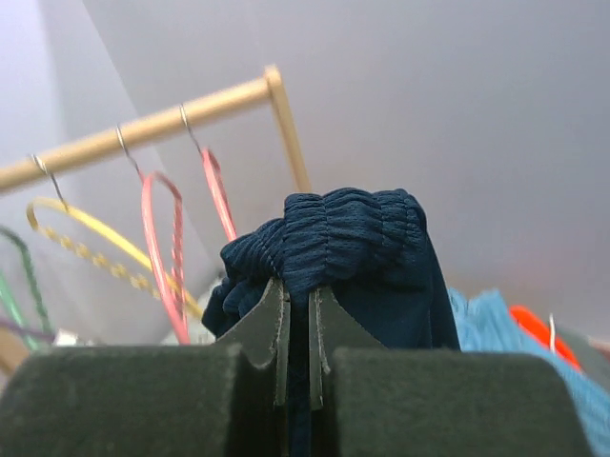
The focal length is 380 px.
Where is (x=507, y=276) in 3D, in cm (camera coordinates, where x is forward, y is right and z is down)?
(70.4, 38.3, 8.3)

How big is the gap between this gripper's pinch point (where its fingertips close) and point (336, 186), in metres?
0.629

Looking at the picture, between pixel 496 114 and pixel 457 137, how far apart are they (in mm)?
64

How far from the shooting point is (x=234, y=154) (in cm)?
84.6

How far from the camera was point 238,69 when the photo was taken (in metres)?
0.711

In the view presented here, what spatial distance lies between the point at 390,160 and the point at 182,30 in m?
0.468

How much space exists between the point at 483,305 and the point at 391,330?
2.000ft

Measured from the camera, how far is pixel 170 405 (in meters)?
0.031

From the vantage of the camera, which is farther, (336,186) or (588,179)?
(336,186)

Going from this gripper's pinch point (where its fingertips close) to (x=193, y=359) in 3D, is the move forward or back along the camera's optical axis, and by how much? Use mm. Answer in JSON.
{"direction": "back", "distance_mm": 115}

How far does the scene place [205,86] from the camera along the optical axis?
76.9 centimetres

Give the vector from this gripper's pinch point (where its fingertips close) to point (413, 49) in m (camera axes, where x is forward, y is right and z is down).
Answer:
(0.404, 0.162, -0.293)

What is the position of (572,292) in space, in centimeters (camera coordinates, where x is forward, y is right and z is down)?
(66.3, 47.8, 10.8)

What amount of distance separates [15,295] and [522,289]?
0.963 metres

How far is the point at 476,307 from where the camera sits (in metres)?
0.678

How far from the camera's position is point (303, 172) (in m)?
0.564

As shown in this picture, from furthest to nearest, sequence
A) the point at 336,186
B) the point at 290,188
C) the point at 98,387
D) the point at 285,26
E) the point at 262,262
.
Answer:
the point at 290,188
the point at 336,186
the point at 285,26
the point at 262,262
the point at 98,387

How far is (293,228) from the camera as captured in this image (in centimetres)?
12.9

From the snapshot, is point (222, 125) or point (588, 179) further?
point (222, 125)

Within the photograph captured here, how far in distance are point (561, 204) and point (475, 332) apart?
25.1 centimetres

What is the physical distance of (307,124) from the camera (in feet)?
2.335

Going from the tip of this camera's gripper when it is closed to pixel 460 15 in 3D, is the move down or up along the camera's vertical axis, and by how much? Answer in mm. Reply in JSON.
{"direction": "up", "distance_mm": 314}

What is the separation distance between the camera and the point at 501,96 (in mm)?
536

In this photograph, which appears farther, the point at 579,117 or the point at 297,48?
the point at 297,48

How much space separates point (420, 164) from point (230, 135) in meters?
0.413

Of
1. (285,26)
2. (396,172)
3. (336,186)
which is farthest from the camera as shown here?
(336,186)

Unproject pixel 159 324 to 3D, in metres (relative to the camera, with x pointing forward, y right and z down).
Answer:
(1.002, -0.391, 0.246)
